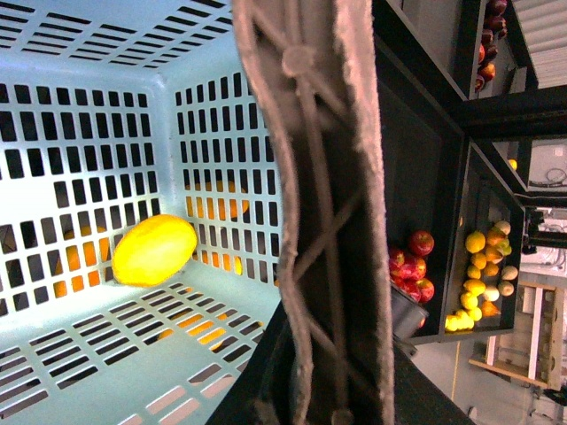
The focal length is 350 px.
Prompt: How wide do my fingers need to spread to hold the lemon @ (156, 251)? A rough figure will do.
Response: 6 centimeters

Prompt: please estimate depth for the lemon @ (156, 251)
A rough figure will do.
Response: 31 centimeters

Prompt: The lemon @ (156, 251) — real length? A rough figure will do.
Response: 8 centimeters

